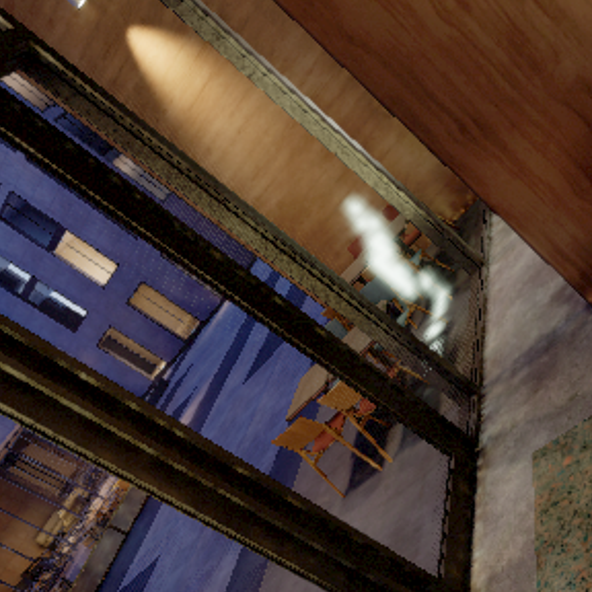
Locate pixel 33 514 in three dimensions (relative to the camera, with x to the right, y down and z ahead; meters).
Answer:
(-10.38, 9.11, 28.46)

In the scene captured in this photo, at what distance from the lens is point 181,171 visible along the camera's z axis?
4.55 m

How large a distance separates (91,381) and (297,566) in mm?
1209

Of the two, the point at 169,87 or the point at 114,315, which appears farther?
the point at 114,315

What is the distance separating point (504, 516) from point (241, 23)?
20.8 ft

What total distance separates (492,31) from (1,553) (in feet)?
93.6

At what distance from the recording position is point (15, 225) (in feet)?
128

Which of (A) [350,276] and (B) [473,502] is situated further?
(A) [350,276]

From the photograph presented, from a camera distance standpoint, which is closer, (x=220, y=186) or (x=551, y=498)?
(x=551, y=498)

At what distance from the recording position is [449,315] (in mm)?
6560

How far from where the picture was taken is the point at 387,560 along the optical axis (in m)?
3.30

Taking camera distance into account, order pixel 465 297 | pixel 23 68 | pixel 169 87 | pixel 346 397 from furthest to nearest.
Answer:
pixel 169 87
pixel 465 297
pixel 346 397
pixel 23 68

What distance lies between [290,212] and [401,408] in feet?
17.2

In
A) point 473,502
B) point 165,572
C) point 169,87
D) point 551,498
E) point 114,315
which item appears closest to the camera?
point 551,498

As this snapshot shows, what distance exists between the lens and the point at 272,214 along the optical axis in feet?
30.2

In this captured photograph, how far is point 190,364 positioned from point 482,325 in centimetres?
2635

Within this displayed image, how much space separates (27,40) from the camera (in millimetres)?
4367

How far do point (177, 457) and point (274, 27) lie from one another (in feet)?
20.3

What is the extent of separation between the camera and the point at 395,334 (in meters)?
4.75

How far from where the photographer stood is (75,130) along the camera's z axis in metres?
39.1

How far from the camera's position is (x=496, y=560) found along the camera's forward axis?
11.2 feet

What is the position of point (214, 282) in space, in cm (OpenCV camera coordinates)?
(-42, -4, 399)

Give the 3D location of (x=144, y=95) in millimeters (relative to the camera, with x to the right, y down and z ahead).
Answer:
(-1641, -2243, 8860)
